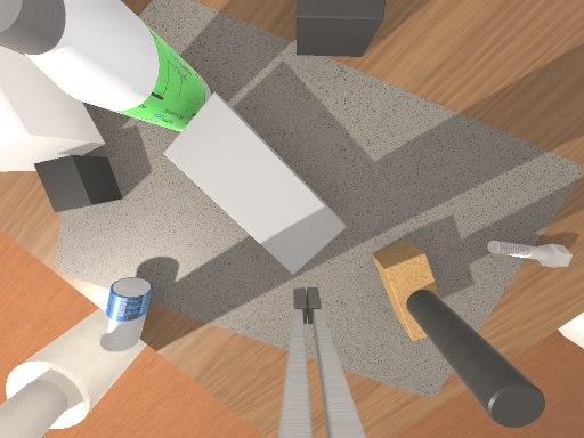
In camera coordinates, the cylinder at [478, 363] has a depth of 120 millimetres.
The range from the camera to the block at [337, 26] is 145 millimetres.
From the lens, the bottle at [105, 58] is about 96 millimetres away.
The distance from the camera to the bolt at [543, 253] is 200 millimetres.
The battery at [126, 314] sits 205 millimetres from the camera.
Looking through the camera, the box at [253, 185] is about 165 millimetres away.
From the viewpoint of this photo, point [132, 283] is 219 millimetres away.
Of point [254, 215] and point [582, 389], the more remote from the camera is point [582, 389].
